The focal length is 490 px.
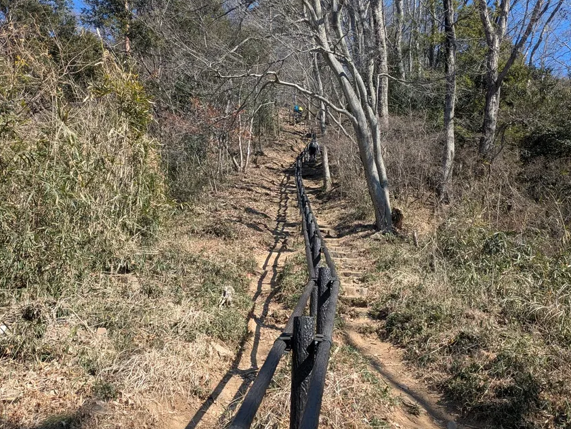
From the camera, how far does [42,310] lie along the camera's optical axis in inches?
177

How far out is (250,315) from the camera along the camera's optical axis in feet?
19.7

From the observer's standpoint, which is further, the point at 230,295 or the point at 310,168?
the point at 310,168

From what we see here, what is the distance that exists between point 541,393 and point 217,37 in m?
15.6

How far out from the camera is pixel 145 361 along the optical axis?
420 cm

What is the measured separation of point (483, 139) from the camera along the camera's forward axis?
11.9 m

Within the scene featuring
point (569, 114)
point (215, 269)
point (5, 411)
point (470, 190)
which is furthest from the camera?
point (569, 114)

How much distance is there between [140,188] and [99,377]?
4.03 meters

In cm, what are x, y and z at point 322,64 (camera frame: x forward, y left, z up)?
(1996, -151, 611)

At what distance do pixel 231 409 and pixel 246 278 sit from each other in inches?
146

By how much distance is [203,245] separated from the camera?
877 cm

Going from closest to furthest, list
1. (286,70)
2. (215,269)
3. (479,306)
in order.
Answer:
(479,306) < (215,269) < (286,70)

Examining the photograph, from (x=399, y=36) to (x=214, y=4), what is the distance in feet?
35.8

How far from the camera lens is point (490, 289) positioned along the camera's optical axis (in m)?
5.84

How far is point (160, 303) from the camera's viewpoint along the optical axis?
5305 mm

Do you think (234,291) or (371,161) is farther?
(371,161)

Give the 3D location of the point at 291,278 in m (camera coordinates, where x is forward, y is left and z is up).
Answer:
(6.94, -0.09, -0.92)

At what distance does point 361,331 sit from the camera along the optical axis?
5.71 meters

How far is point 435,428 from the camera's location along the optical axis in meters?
3.92

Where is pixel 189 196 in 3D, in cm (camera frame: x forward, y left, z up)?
(1267, 251, 47)

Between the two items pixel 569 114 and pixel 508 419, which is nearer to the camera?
pixel 508 419

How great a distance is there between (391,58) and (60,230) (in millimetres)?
19055

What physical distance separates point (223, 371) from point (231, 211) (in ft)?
27.2
